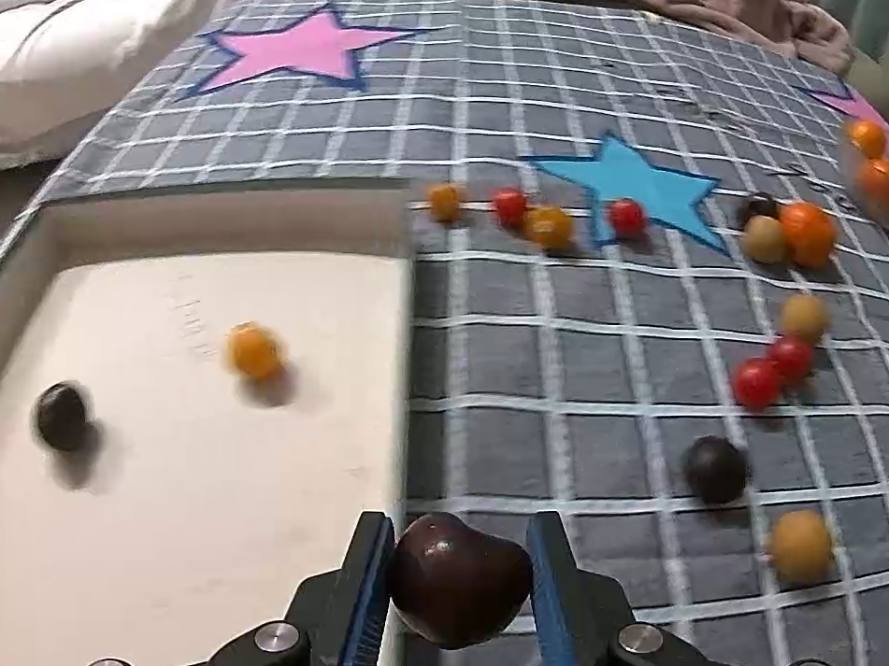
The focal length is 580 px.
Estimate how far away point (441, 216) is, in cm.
28.7
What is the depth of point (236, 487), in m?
0.19
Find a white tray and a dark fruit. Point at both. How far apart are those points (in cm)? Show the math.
White tray: pixel (10, 566), depth: about 16.1 cm
Dark fruit: pixel (462, 583), depth: about 10.3 cm
Gap in the image plane: about 17.4 cm
Depth gap = 16.1 - 10.3 = 5.8 cm
Distance = sqrt(gap in the image plane^2 + depth gap^2) = sqrt(17.4^2 + 5.8^2) = 18.3 cm
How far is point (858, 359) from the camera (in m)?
0.25
